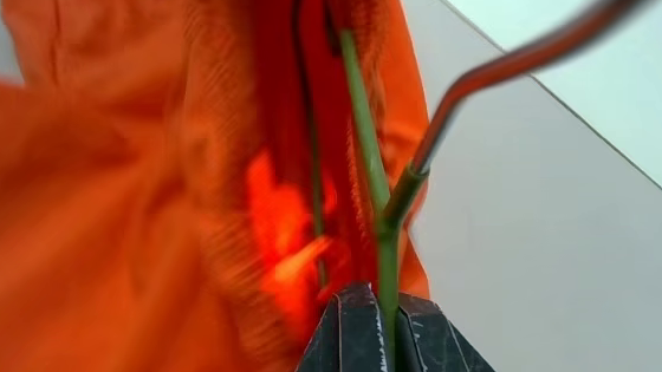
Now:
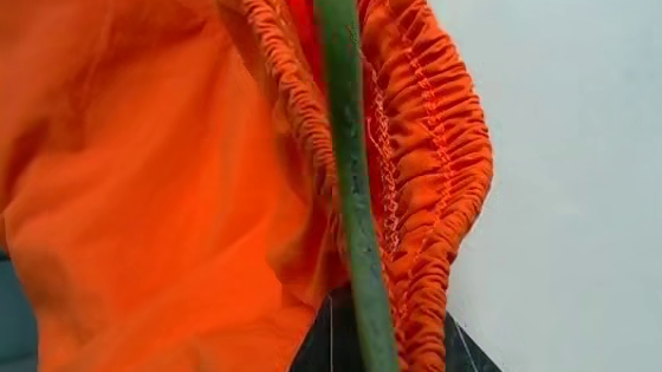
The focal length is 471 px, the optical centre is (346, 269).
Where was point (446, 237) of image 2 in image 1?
moved
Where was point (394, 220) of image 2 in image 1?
moved
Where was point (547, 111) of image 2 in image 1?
[578, 329]
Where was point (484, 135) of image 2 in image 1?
moved
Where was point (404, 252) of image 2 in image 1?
moved
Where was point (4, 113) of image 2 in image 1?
out of view
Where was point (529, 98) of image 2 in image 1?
[553, 315]
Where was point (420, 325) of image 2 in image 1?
moved
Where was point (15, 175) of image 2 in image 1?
out of view
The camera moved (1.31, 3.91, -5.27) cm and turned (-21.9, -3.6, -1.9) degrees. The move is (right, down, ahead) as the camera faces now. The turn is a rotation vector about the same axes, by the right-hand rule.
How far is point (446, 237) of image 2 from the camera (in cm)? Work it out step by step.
Same point in image 1: it moved, so can't triangulate
Depth: about 7.3 cm
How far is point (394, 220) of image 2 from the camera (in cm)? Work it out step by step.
Same point in image 1: it moved, so can't triangulate
Depth: about 8.3 cm
